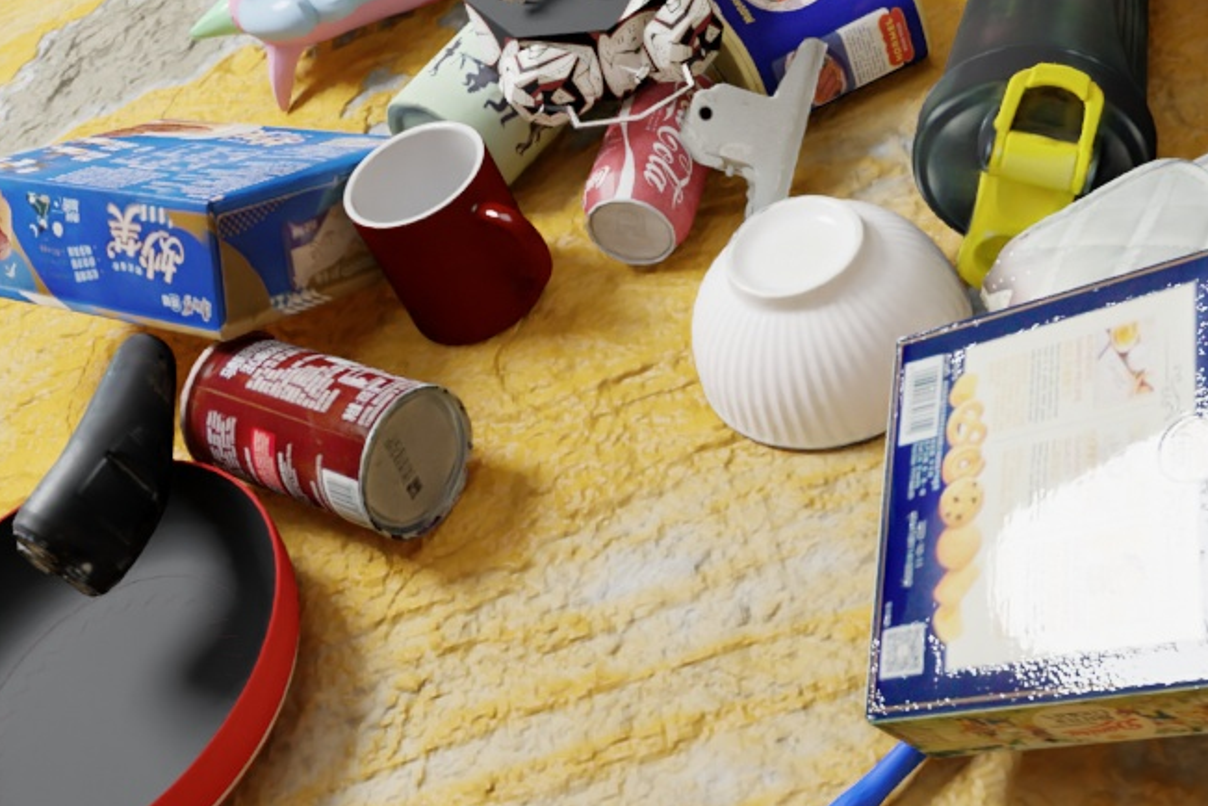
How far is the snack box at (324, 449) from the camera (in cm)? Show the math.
Endpoints: (181, 393), (467, 477)
True size ≈ 13.4 cm
Size in the image = sqrt((467 - 181)^2 + (477 - 393)^2) = 298 px
Focal length ≈ 1700 px
Distance = focal length * true size / size in the image = 1700 * 13.4 / 298 = 76.4 cm
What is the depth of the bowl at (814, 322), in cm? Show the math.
Endpoints: (691, 313), (971, 313)
True size ≈ 11.7 cm
Size in the image = 971 - 691 = 280 px
Distance = focal length * true size / size in the image = 1700 * 11.7 / 280 = 71.0 cm
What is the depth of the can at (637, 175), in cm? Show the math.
Endpoints: (668, 85), (604, 253)
True size ≈ 8.7 cm
Size in the image = sqrt((668 - 604)^2 + (253 - 85)^2) = 180 px
Distance = focal length * true size / size in the image = 1700 * 8.7 / 180 = 82.2 cm
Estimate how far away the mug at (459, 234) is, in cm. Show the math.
Endpoints: (390, 137), (508, 329)
True size ≈ 10.7 cm
Size in the image = sqrt((508 - 390)^2 + (329 - 137)^2) = 225 px
Distance = focal length * true size / size in the image = 1700 * 10.7 / 225 = 80.8 cm
